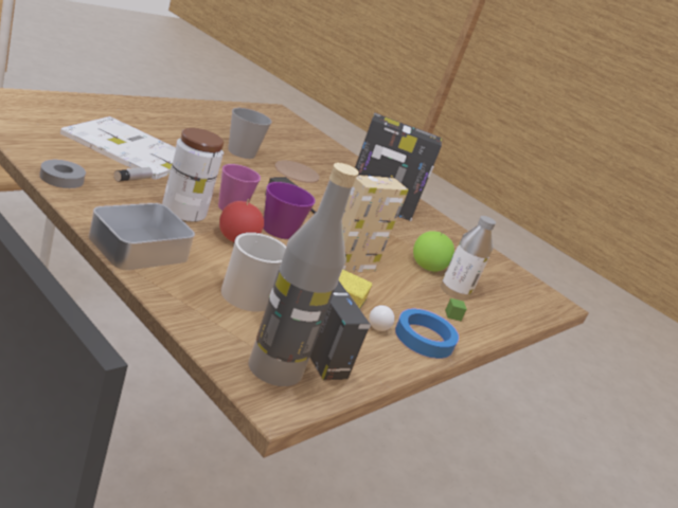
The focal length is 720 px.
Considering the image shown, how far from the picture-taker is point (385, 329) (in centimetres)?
113.5

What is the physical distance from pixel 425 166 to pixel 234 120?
42.2cm

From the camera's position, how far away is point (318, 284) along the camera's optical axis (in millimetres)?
879

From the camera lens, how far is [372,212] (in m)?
1.23

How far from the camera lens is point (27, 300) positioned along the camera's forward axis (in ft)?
2.22

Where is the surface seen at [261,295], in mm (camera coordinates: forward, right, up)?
(1072, -115, -62)

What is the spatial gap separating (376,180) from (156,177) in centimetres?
42.8

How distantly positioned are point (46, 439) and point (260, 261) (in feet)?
1.39

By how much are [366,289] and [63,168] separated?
1.840ft

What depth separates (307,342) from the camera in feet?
3.04

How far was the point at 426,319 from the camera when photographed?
119.8cm

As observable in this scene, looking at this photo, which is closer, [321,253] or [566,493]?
[321,253]

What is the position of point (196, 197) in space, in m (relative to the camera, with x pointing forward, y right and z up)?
(1.236, -0.241, 0.096)

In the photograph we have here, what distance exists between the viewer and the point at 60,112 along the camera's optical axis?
1496mm

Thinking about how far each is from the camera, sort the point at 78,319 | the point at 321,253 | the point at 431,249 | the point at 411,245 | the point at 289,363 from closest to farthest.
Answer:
the point at 78,319 < the point at 321,253 < the point at 289,363 < the point at 431,249 < the point at 411,245

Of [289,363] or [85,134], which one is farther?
[85,134]

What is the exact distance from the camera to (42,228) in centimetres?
265.2
